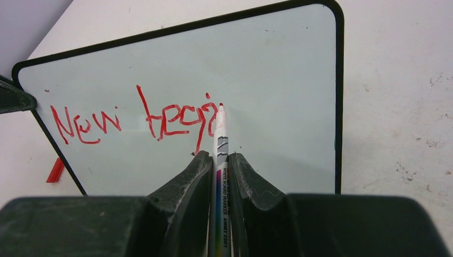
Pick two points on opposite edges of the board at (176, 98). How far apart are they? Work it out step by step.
True span ≈ 29.1 cm
Opposite edges: (36, 100), (341, 96)
Apparent span = √((341 − 36)² + (100 − 96)²) = 305 px
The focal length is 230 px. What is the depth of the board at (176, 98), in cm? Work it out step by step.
Distance from the camera = focal length × true span ÷ apparent span = 230 × 29.1 ÷ 305 = 21.9 cm
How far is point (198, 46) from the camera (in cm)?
19.0
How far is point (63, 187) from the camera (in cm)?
37.0
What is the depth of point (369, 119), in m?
0.306
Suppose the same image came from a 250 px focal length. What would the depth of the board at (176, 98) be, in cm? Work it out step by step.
Distance from the camera = focal length × true span ÷ apparent span = 250 × 29.1 ÷ 305 = 23.9 cm
